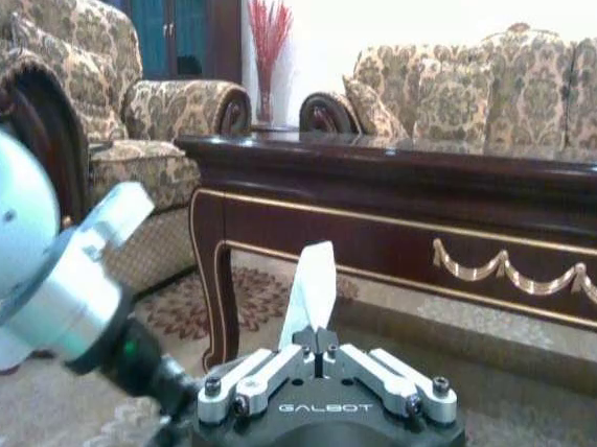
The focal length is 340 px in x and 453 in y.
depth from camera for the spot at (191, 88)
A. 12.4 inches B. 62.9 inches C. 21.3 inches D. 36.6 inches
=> B
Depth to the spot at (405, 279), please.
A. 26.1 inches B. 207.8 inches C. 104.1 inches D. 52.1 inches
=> A
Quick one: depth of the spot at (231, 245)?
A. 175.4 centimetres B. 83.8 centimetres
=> B
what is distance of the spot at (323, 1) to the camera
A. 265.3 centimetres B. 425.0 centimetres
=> A
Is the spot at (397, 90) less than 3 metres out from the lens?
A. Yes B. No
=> A
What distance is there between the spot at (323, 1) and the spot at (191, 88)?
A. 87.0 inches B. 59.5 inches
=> B
